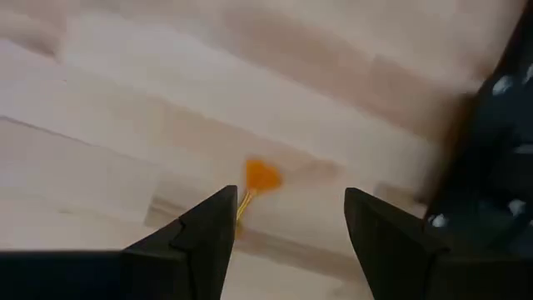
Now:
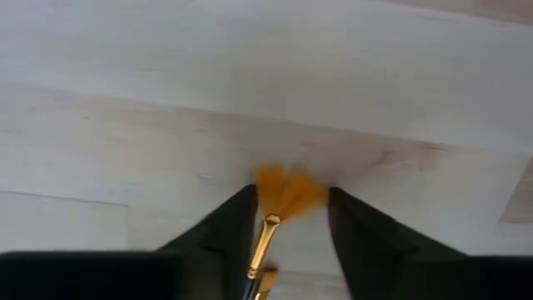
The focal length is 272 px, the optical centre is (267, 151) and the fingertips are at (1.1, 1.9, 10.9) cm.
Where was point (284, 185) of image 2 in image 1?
[263, 172]
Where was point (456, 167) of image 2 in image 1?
[345, 179]
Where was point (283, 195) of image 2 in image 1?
[262, 178]
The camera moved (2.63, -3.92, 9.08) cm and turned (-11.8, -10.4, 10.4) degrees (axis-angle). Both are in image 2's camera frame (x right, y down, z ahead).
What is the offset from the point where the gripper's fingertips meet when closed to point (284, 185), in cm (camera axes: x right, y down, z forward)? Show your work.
Same point in image 1: (263, 172)
Lens distortion: small
Corrected for the turn = (263, 172) rotated by (11.8, 10.4, -10.4) degrees = (312, 112)
Disparity in y = 112 - 185 = -73 px
Pixels from centre = 112 - 151 = -39 px
Depth = (focal length × move down - pixels from centre × move ahead) / disparity = (272 × (-3.92) - (-39) × 9.08) / (-73) = (-1066.24 - (-354.12)) / (-73) = -712.12 / (-73) = 9.8 cm
Right of the camera = (x - centre x) × depth / focal length = (284 - 267) × 9.8 / 272 = 0.6 cm
Down from the camera = (y - centre y) × depth / focal length = (185 - 151) × 9.8 / 272 = 1.2 cm
From the fingertips = (right, down, depth) - fingertips = (0.6, 1.2, 9.8) - (1.1, 1.9, 10.9) = (-0.5, -0.7, -1.1) cm
Would closing now pinch that exact spot? yes
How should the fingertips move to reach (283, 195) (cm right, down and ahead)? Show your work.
Same point in image 1: (262, 178)
Lens distortion: small
Corrected for the turn = (262, 178) rotated by (11.8, 10.4, -10.4) degrees = (312, 118)
Disparity in y = 118 - 195 = -77 px
Pixels from centre = 118 - 151 = -33 px
Depth = (focal length × move down - pixels from centre × move ahead) / disparity = (272 × (-3.92) - (-33) × 9.08) / (-77) = (-1066.24 - (-299.64)) / (-77) = -766.6 / (-77) = 10.0 cm
Right of the camera = (x - centre x) × depth / focal length = (283 - 267) × 10.0 / 272 = 0.6 cm
Down from the camera = (y - centre y) × depth / focal length = (195 - 151) × 10.0 / 272 = 1.6 cm
From the fingertips = (right, down, depth) - fingertips = (0.6, 1.6, 10.0) - (1.1, 1.9, 10.9) = (-0.5, -0.3, -0.9) cm
Would closing now pinch that exact spot? yes
